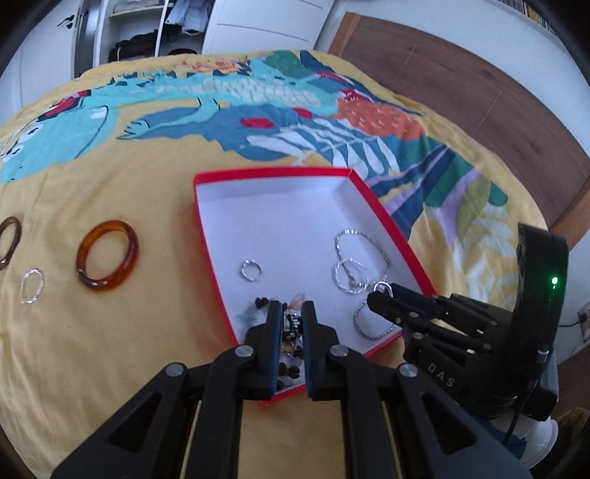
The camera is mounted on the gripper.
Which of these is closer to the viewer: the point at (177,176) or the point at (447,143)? Going with the point at (177,176).
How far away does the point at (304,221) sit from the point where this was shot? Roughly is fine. 252 millimeters from the camera.
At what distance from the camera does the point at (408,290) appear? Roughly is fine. Roughly 181 millimeters.
